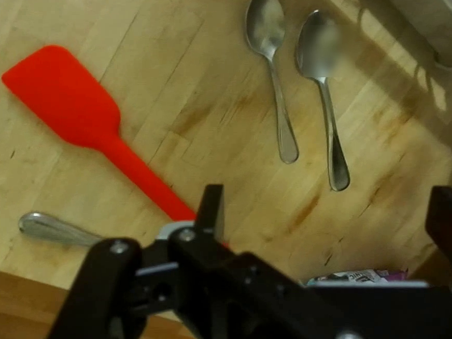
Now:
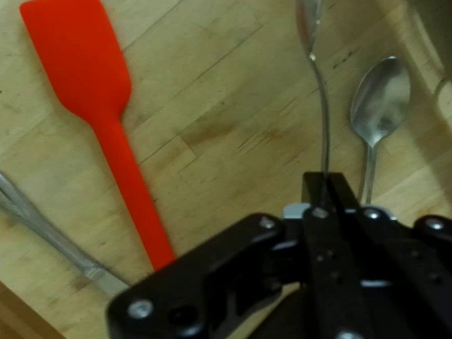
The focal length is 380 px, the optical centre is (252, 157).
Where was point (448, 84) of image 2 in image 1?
[365, 11]
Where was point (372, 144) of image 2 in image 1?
[322, 80]
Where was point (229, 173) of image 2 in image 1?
[220, 144]
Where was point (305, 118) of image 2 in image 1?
[264, 79]
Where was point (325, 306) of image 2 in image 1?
on the gripper
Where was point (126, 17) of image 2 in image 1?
[91, 54]
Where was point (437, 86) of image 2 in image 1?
[358, 15]
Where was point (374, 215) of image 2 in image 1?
on the gripper
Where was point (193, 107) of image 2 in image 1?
[173, 105]
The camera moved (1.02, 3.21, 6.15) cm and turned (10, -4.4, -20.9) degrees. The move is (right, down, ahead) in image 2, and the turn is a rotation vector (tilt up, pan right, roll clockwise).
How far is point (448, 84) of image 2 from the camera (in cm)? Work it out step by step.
Same point in image 1: (365, 11)
Lens distortion: small
Without the rotation = (365, 11) rotated by (-10, 4.4, 20.9) degrees = (425, 132)
Parallax in y = 132 − 84 = 48 px
Pixels from centre = 132 − 157 = -25 px
Depth = (focal length × move down − pixels from centre × move ahead) ÷ parallax = (380 × 3.21 − (-25) × 6.15) ÷ 48 = (1219.8 − (-153.75)) ÷ 48 = 1373.55 ÷ 48 = 28.6 cm
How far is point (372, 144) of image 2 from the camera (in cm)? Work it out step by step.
Same point in image 1: (322, 80)
Lens distortion: small
Without the rotation = (322, 80) rotated by (-10, 4.4, 20.9) degrees = (362, 180)
Parallax in y = 180 − 144 = 36 px
Pixels from centre = 180 − 157 = 23 px
Depth = (focal length × move down − pixels from centre × move ahead) ÷ parallax = (380 × 3.21 − 23 × 6.15) ÷ 36 = (1219.8 − 141.45) ÷ 36 = 1078.35 ÷ 36 = 30.0 cm
